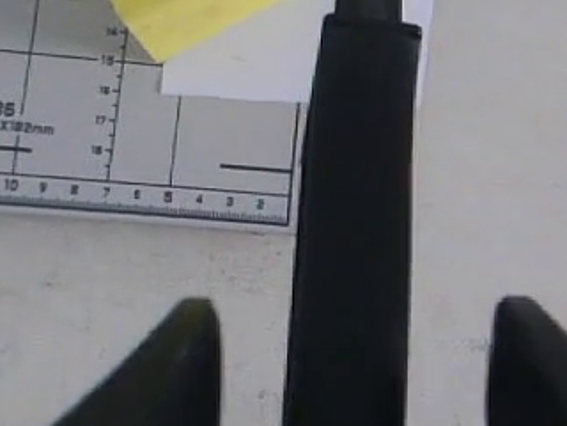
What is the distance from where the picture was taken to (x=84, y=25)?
298 millimetres

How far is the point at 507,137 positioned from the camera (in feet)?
1.078

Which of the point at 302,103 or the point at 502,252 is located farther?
the point at 502,252

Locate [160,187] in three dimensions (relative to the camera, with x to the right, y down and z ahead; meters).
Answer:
(-0.040, -0.009, 0.294)

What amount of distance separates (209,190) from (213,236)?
0.041 meters

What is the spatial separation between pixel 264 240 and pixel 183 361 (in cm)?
23.1

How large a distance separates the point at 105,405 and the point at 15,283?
25.4 cm

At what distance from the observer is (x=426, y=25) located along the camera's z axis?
332 millimetres

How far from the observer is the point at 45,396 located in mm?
329

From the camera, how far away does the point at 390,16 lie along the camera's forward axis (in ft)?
0.571

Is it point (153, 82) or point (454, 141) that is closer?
point (153, 82)

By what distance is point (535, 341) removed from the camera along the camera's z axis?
102mm

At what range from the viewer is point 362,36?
157 millimetres

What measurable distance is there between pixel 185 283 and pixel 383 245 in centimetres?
19.6

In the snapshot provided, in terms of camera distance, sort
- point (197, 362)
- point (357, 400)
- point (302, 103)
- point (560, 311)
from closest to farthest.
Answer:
point (197, 362) → point (357, 400) → point (302, 103) → point (560, 311)

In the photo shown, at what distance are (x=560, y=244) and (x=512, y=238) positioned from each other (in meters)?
0.018

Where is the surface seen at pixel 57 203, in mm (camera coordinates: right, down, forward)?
(-73, -4, 295)

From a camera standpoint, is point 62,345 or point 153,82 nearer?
point 153,82

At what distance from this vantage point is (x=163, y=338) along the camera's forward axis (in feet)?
0.345

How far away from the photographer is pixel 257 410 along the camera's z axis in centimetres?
32.7

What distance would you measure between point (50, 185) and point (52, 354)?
0.226 feet

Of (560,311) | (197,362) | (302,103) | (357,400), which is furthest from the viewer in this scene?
(560,311)

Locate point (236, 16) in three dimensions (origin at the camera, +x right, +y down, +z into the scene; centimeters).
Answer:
(-1.6, -6.5, 28.7)
